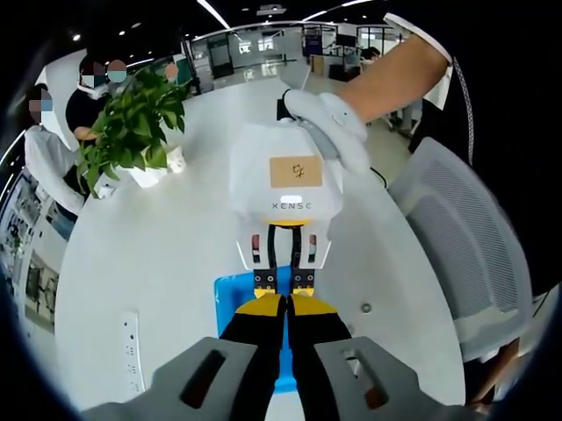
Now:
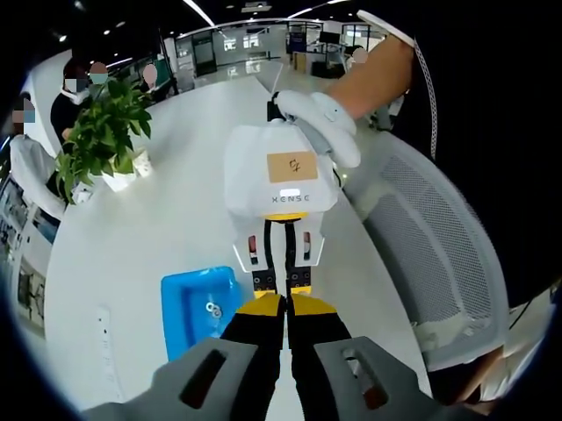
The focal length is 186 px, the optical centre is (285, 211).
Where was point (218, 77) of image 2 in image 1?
[235, 79]
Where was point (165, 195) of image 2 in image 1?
[203, 192]
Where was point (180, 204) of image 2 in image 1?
[222, 202]
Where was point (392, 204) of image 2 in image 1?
[434, 205]
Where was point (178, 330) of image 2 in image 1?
hidden
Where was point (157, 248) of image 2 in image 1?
[198, 248]
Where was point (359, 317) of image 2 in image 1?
[411, 312]
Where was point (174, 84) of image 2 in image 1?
[196, 84]
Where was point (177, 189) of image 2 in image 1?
[217, 186]
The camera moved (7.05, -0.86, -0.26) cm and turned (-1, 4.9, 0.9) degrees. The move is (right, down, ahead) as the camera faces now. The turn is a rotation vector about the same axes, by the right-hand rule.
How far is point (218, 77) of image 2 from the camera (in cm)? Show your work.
Same point in image 1: (235, 79)
Lens distortion: too large to triangulate
Depth ~ 353.0 cm
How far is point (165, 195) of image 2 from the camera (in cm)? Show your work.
Same point in image 1: (203, 192)
Lens distortion: too large to triangulate
Depth ~ 40.3 cm
